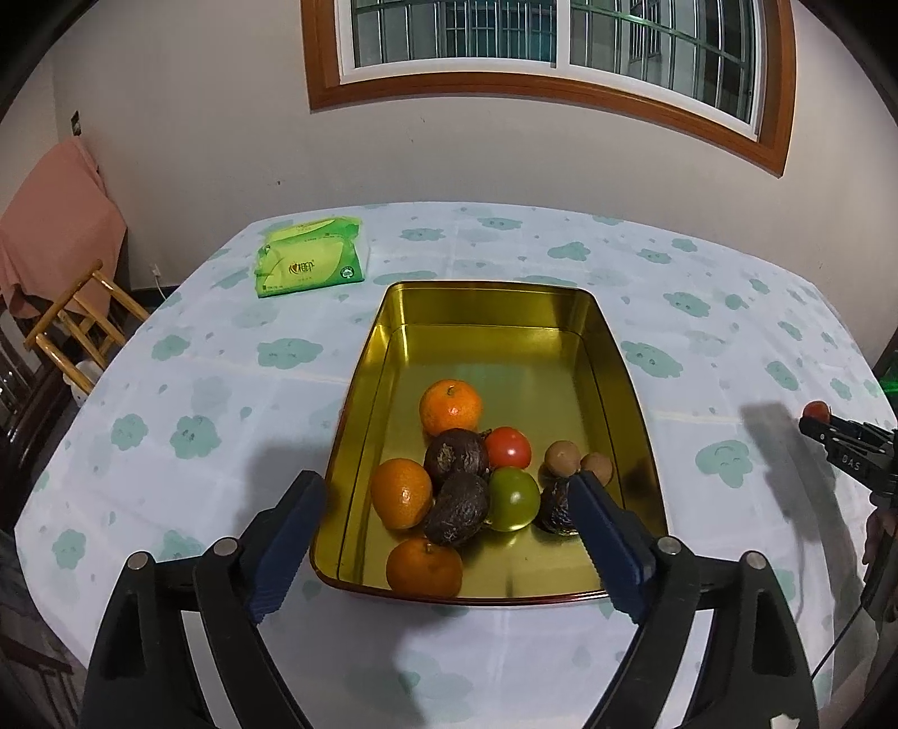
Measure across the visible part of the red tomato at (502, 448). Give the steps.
Physical size ≈ 2.8 cm
Edge pixels: (485, 448), (530, 448)
Size in pixels = 530 - 485 = 45 px
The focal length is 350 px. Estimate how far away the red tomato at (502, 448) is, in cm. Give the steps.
Distance from the camera = focal length · physical size / size in pixels = 350 · 2.8 / 45 = 21.8 cm
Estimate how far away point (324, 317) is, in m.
0.336
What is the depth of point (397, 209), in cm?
53.6
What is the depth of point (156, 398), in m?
0.265
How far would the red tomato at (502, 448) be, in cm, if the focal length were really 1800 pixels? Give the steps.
Distance from the camera = focal length · physical size / size in pixels = 1800 · 2.8 / 45 = 112.0 cm
